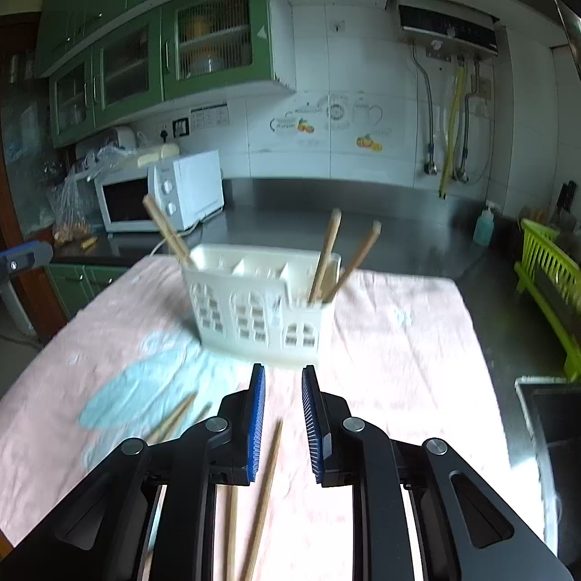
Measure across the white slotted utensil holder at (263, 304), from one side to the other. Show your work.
Physical size ≈ 15.6 cm
Edge pixels: (248, 360), (257, 246)
Size in the image = √((257 - 248)² + (360 - 246)²) = 114 px
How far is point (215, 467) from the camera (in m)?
0.064
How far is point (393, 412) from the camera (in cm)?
30.0
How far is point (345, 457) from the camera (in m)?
0.070
